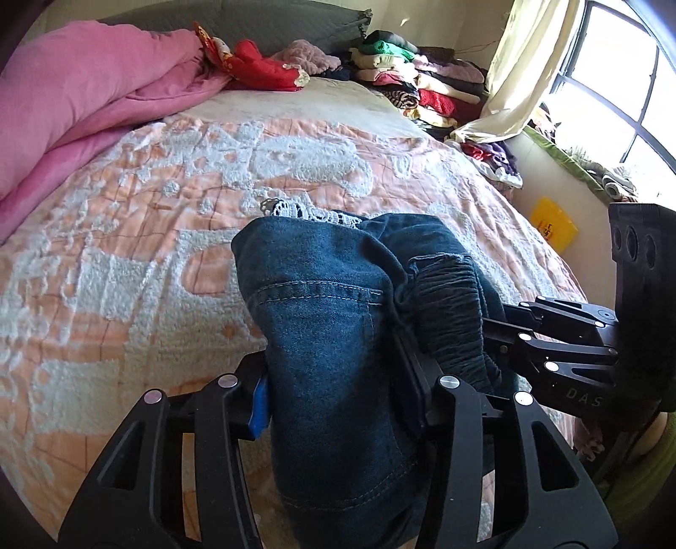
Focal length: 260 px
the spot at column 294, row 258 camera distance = 11.0cm
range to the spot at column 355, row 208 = 31.6cm
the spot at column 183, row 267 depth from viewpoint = 20.0cm
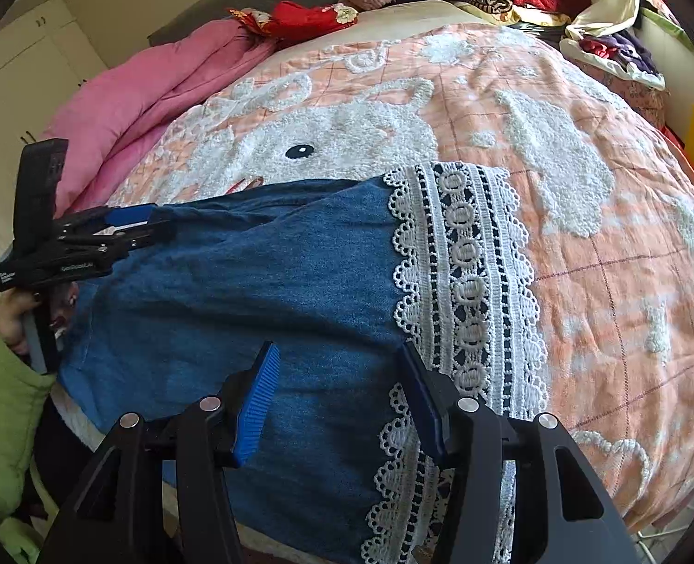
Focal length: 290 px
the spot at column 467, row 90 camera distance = 22.5cm
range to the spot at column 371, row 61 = 33.9cm
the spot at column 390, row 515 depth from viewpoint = 8.7cm
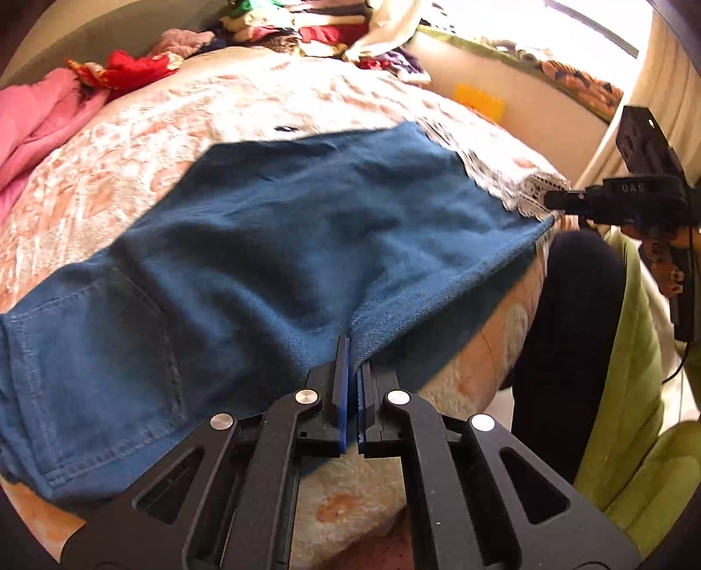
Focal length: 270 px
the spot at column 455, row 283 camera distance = 13.9cm
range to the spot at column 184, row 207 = 15.6cm
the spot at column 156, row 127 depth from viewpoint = 27.3cm
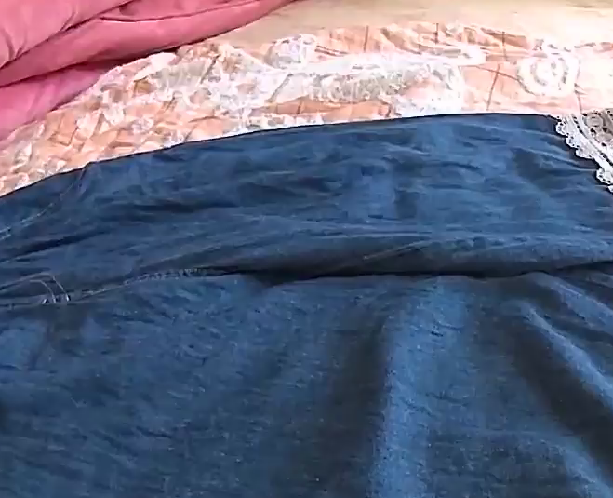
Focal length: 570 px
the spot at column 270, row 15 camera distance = 98.1cm
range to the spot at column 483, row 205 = 32.3cm
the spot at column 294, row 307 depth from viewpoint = 25.1cm
